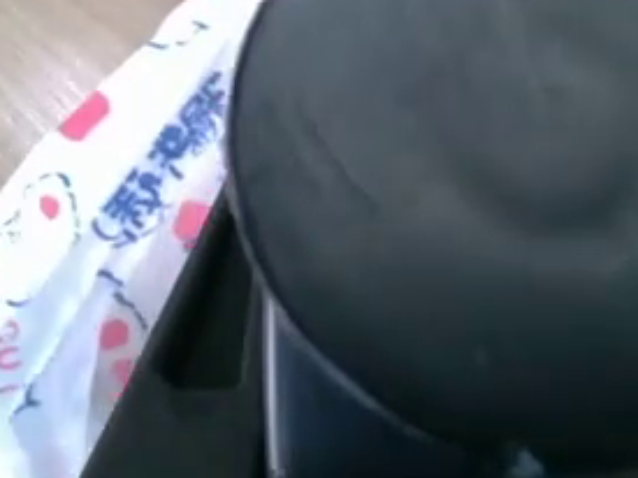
In this picture, how far from the camera is pixel (103,346)?
Answer: 39.7 cm
If I drew a straight line from pixel (98,145) to pixel (84,300), how long would it be?
Answer: 9.2 cm
From the viewpoint of this shot, is pixel (84,300) under 89 cm away?
Answer: Yes
So how far is pixel (103,346) from pixel (10,356)?
Answer: 4.5 cm
Please tell me the depth of pixel (10,356) as seen from the camera.
Answer: 37.0 cm
Give me the range from the camera to pixel (15,22).
Answer: 57.5 cm
